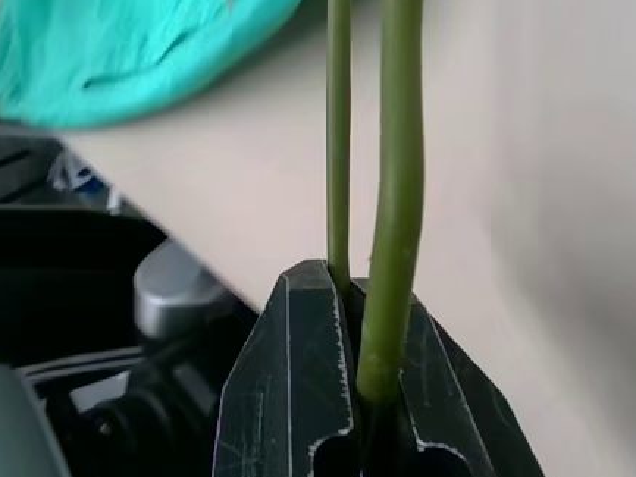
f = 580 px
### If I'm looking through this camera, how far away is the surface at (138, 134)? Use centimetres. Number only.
25.4

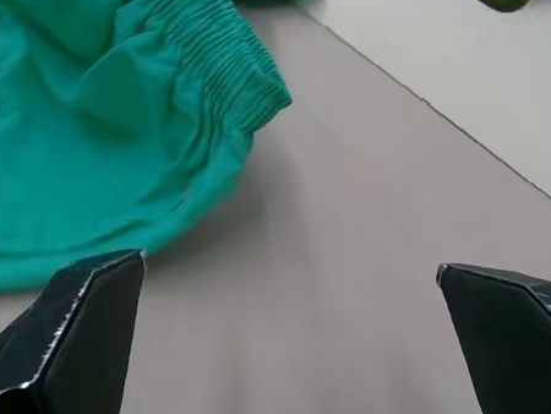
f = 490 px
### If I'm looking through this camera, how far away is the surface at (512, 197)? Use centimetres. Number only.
29.0

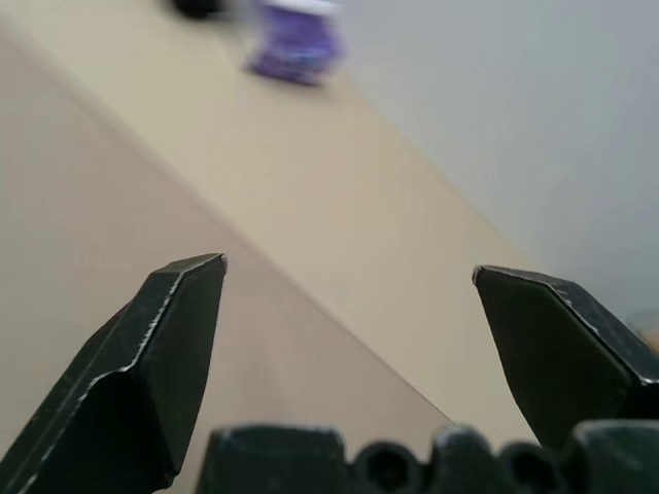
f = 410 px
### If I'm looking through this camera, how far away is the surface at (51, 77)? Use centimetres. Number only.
30.2

